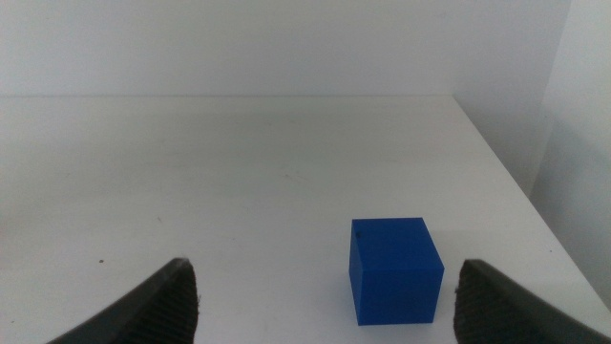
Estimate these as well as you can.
(1) fingertips to the blue cube at column 395, row 261 under 40 cm?
Solution: Yep.
